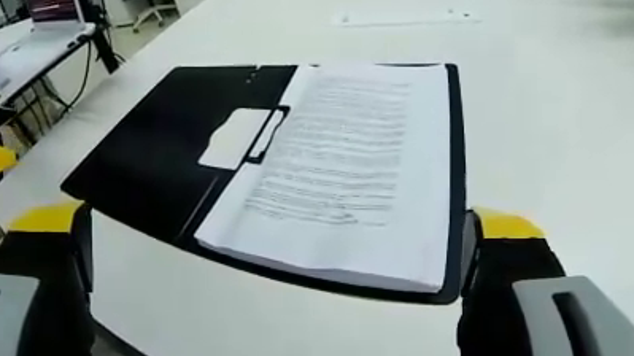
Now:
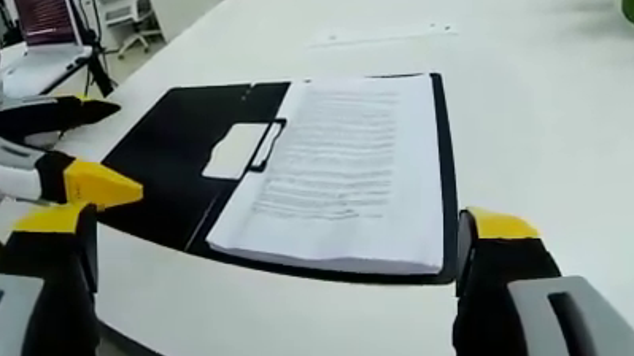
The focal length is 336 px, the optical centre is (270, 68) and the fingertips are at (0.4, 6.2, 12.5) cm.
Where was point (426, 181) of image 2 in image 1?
[434, 187]
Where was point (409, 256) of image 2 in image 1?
[409, 273]
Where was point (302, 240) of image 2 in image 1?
[296, 245]
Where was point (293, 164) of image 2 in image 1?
[292, 158]
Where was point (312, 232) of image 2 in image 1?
[307, 236]
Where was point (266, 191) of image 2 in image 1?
[261, 186]
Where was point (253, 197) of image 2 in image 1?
[247, 193]
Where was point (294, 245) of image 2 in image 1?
[287, 249]
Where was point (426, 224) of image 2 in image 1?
[430, 236]
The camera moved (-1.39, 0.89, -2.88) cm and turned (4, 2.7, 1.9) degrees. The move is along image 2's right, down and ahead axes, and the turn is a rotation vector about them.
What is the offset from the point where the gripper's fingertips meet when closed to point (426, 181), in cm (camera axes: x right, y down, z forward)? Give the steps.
In image 1: (434, 187)
Lens distortion: significant, but it mostly cancels in the depth
Without the rotation = (434, 187) rotated by (-4, -2.7, -1.9) degrees = (423, 206)
Shift in y = 206 − 181 = 25 px
Pixels from centre = 206 − 68 = 138 px
Depth = (focal length × move down − pixels from centre × move ahead) / shift = (336 × 0.89 − 138 × (-2.88)) / 25 = (299.04 − (-397.44)) / 25 = 696.48 / 25 = 27.9 cm
Right of the camera ≈ 14.7 cm
Down from the camera ≈ 10.7 cm
From the fingertips = (right, down, depth) − fingertips = (14.7, 10.7, 27.9) − (0.4, 6.2, 12.5) = (14.3, 4.5, 15.4) cm
Would the fingertips close on that exact spot? no
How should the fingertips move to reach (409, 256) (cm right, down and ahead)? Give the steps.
In image 1: (409, 273)
Lens distortion: too large to triangulate
Depth ≈ 21.9 cm
Right of the camera ≈ 11.0 cm
Down from the camera ≈ 14.9 cm
From the fingertips = (right, down, depth) − fingertips = (11.0, 14.9, 21.9) − (0.4, 6.2, 12.5) = (10.6, 8.7, 9.4) cm
Would the fingertips close on that exact spot? no
